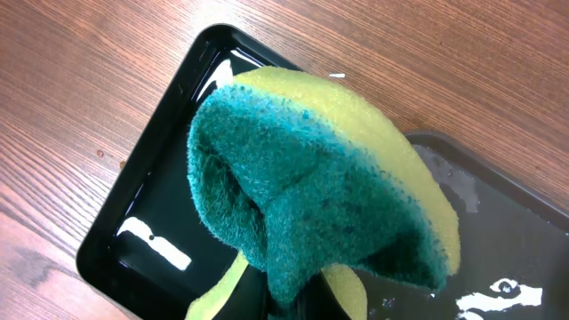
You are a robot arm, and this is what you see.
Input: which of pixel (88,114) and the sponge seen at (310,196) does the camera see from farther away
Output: pixel (88,114)
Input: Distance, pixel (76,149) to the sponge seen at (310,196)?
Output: around 32.8 cm
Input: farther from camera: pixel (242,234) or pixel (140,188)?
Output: pixel (140,188)
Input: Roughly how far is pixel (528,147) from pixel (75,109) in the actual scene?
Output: around 44.7 cm
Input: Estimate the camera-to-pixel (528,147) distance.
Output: around 26.5 cm
